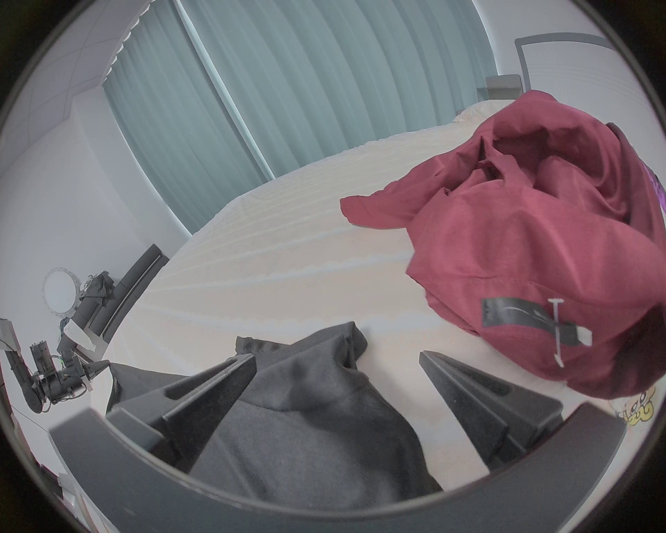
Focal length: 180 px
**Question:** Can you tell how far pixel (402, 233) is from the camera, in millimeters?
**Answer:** 206 mm.

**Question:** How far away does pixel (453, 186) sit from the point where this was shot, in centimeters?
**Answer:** 14.9 cm.

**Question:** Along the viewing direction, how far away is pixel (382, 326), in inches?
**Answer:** 5.4 in.

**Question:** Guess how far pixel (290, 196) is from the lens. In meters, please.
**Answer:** 0.547 m.

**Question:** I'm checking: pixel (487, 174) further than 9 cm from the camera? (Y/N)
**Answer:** Y.

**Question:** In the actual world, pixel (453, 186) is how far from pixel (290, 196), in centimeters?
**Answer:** 49.4 cm.

